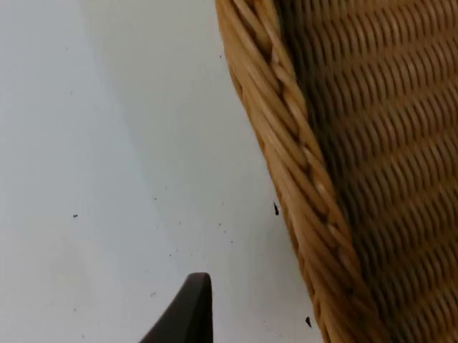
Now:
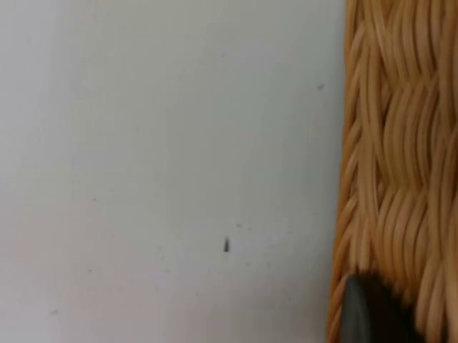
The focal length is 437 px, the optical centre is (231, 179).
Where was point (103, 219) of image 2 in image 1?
[168, 210]
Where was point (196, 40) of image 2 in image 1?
[201, 49]
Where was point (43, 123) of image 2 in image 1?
[104, 149]
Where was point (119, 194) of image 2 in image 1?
[175, 188]
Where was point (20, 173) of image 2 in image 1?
[98, 191]
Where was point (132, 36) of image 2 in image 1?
[150, 62]
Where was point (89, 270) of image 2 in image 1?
[169, 253]
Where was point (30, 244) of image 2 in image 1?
[120, 242]
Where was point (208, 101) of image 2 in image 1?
[225, 95]
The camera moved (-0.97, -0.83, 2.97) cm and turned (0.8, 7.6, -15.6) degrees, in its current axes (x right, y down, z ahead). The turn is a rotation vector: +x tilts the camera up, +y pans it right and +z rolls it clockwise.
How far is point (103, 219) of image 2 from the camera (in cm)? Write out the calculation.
Same point in image 1: (168, 210)
Lens distortion: small
Corrected for the turn = (168, 210) rotated by (-0.8, -7.6, 15.6) degrees = (101, 190)
Shift in y = 190 − 219 = -29 px
Pixels from centre = 190 − 179 = 11 px
Depth = (focal length × move down − pixels from centre × move ahead) ÷ shift = (437 × (-0.83) − 11 × 2.97) ÷ (-29) = (-362.71 − 32.67) ÷ (-29) = -395.38 ÷ (-29) = 13.6 cm
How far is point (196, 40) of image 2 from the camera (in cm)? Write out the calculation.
Same point in image 1: (201, 49)
Lens distortion: small
Corrected for the turn = (201, 49) rotated by (-0.8, -7.6, 15.6) degrees = (179, 43)
Shift in x = 179 − 196 = -17 px
Pixels from centre = 179 − 231 = -52 px
Depth = (focal length × move right − pixels from centre × move ahead) ÷ shift = (437 × (-0.97) − (-52) × 2.97) ÷ (-17) = (-423.89 − (-154.44)) ÷ (-17) = -269.45 ÷ (-17) = 15.8 cm
